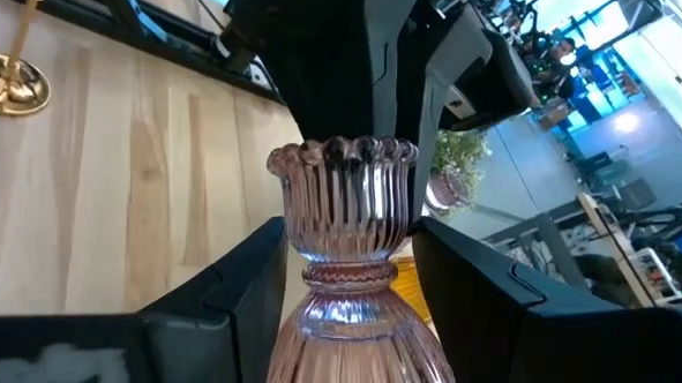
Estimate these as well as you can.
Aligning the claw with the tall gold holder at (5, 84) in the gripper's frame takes 11.5in to the left and 0.5in up.
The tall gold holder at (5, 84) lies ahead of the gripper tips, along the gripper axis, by 9.4in.
